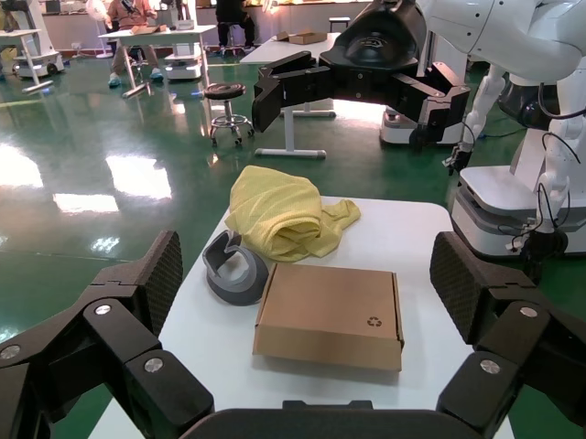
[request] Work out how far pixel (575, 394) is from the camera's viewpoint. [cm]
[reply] Approximately 10.0 cm.
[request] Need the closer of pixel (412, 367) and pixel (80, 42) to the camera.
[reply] Pixel (412, 367).
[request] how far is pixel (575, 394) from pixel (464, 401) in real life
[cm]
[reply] Approximately 4.5 cm.
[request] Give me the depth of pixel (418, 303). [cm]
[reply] Approximately 73.8 cm.
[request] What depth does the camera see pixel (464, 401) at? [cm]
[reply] Approximately 7.7 cm.
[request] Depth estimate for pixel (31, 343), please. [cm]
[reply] Approximately 9.4 cm.
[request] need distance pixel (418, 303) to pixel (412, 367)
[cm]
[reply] Approximately 14.8 cm.
